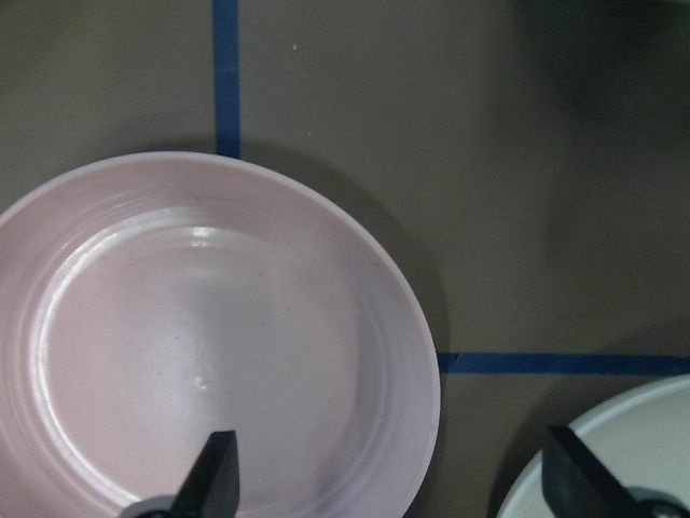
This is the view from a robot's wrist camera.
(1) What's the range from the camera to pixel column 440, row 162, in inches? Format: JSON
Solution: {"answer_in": 8.6}
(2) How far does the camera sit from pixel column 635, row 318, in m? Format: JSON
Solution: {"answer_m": 0.238}
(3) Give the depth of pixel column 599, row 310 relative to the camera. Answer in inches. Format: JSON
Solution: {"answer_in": 9.3}
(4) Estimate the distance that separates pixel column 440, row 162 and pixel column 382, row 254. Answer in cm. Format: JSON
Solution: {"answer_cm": 4.9}
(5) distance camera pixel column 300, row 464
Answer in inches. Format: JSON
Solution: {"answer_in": 9.9}
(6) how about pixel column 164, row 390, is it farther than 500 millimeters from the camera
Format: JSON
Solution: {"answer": false}
